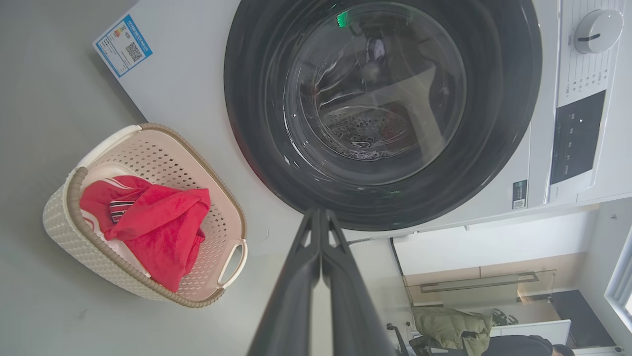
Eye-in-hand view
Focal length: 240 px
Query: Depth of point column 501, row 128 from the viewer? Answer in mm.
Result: 316 mm
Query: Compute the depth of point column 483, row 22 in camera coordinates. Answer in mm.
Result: 281 mm
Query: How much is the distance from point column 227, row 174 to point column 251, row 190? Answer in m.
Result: 0.059 m
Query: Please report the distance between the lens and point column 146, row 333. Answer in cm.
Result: 41.1 cm
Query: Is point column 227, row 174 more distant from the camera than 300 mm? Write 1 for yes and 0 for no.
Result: 1
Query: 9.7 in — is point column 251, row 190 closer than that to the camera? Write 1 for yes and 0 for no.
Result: 0
